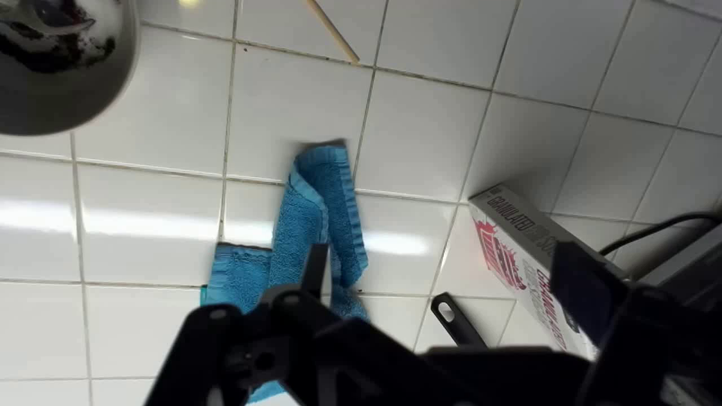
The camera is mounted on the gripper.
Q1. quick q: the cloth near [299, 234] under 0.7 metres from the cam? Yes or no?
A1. yes

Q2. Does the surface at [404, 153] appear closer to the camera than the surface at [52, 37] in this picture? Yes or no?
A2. no

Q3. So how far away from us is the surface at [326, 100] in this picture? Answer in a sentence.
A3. The camera is 0.343 metres from the surface at [326, 100].

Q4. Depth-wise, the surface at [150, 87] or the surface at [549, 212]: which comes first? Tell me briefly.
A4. Looks like the surface at [150, 87].

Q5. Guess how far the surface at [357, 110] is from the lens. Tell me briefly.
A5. 0.351 metres, roughly.

